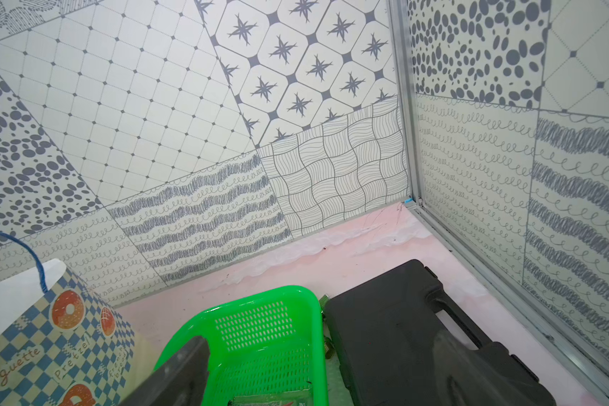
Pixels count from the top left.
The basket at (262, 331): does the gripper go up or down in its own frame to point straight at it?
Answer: down
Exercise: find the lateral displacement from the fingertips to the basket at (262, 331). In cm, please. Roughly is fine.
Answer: left: 10cm
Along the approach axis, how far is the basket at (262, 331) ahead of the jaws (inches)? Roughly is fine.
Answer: 9in
